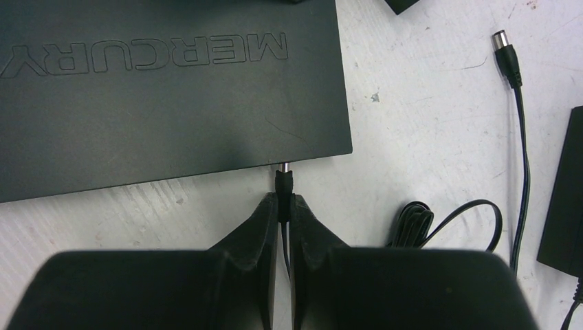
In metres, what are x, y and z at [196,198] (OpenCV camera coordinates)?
(-0.045, 0.016, 0.144)

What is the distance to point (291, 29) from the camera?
0.424 ft

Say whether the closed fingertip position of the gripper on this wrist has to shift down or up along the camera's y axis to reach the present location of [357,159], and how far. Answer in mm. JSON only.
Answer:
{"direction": "up", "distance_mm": 21}

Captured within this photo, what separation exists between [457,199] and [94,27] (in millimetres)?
201

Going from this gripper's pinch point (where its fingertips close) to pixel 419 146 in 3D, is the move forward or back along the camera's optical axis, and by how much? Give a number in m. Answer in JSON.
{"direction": "forward", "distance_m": 0.020}

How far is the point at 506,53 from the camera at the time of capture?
6.79 inches

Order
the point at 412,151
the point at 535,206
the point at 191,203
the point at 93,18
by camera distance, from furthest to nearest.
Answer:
the point at 535,206 → the point at 412,151 → the point at 191,203 → the point at 93,18

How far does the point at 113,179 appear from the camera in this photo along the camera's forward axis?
11.7 cm

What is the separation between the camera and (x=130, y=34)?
11.7cm

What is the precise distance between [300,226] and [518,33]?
19.0 centimetres

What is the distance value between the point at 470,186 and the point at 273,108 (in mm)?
131

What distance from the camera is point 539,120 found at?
18.8 cm

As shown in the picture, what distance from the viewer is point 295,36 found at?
130mm

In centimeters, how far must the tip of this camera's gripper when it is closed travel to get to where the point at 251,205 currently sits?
1.6

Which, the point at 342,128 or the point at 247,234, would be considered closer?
the point at 247,234

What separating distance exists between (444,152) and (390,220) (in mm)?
52

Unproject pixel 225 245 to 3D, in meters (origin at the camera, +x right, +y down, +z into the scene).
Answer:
(-0.018, 0.023, 0.084)

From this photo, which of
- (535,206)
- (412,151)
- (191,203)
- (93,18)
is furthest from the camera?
(535,206)

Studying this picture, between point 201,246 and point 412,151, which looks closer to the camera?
point 201,246

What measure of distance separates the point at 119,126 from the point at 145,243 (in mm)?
57

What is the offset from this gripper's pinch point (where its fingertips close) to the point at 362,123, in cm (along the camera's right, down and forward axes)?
(4.3, -4.1, 1.2)

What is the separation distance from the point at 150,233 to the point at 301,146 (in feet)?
0.271

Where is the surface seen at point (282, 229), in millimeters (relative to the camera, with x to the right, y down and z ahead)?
(-3, 32, 148)

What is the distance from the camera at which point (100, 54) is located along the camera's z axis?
0.378ft

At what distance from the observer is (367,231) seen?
165 millimetres

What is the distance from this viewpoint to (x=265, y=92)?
129 mm

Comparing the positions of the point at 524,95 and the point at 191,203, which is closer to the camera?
the point at 191,203
